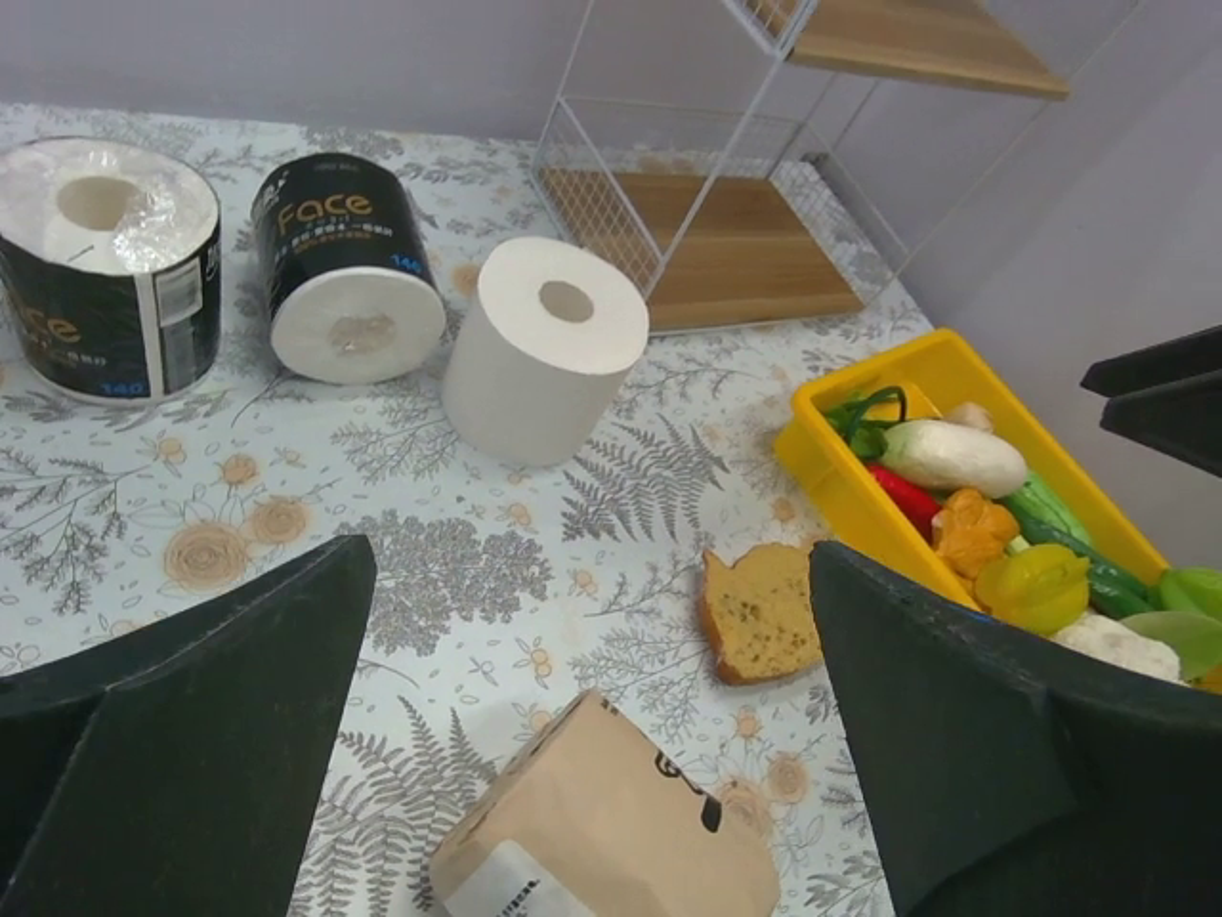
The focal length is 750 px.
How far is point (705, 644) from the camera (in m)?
0.48
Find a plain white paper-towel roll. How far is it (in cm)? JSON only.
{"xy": [554, 335], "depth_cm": 43.1}
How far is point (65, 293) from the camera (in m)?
0.35
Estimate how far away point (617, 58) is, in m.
0.70
